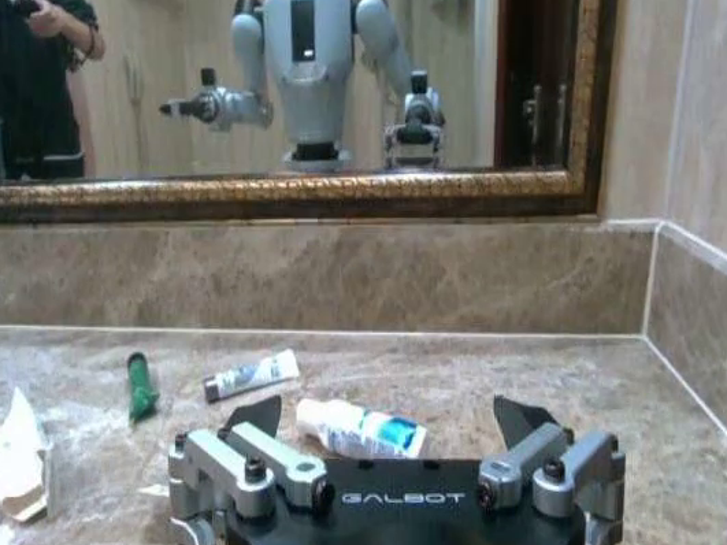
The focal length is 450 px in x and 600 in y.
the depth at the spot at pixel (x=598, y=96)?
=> 557 mm
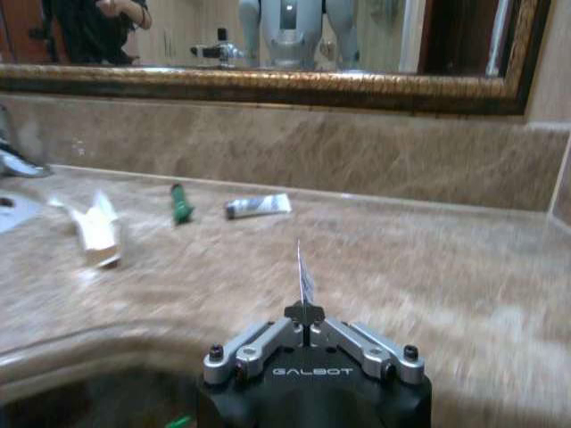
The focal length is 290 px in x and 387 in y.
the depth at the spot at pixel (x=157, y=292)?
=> 324 mm
